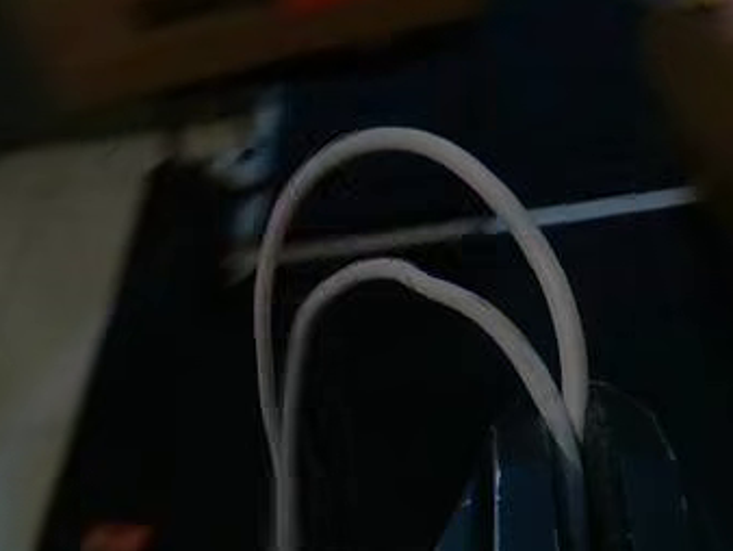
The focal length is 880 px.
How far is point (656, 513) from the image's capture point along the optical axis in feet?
0.250

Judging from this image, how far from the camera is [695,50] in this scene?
99.1 centimetres

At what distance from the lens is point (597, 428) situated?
89mm

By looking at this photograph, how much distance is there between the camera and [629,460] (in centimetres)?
8.2

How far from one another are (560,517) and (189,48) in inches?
36.49

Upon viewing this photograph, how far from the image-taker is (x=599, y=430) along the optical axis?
0.088m

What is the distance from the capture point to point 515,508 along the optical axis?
80 millimetres

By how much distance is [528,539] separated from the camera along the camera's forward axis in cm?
7.6

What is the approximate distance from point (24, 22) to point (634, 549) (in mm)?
962

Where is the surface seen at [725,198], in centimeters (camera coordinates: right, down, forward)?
(44.8, -9.7, 104.8)

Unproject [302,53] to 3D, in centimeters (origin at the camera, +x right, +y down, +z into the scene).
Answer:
(-6.5, -23.7, 96.3)

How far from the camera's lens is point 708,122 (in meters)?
1.022

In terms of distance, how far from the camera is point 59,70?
0.955 m

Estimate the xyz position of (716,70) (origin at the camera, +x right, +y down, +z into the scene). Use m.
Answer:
(0.398, -0.234, 0.958)

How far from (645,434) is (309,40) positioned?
0.910 m
